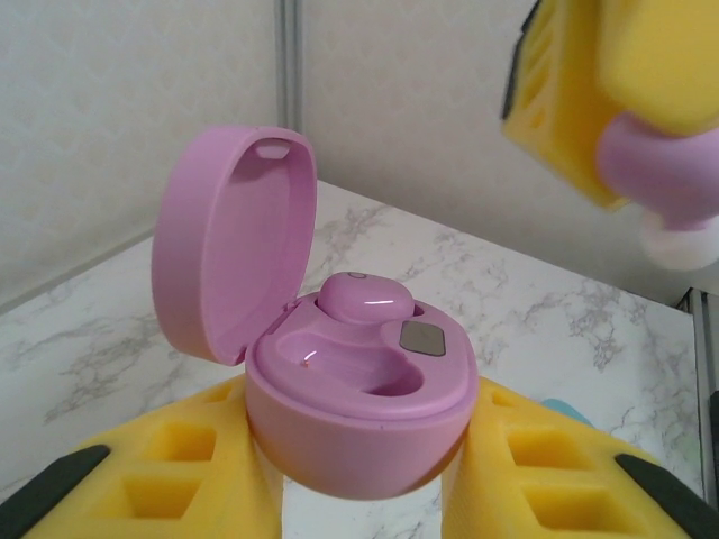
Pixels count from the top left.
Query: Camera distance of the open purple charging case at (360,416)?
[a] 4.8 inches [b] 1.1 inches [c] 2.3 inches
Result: [c] 2.3 inches
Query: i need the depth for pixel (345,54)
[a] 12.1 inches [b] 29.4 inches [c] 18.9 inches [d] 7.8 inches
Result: [b] 29.4 inches
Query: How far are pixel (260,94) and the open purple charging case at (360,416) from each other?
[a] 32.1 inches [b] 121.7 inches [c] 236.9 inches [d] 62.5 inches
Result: [a] 32.1 inches
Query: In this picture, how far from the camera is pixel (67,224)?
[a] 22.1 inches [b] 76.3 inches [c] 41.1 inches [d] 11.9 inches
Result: [a] 22.1 inches
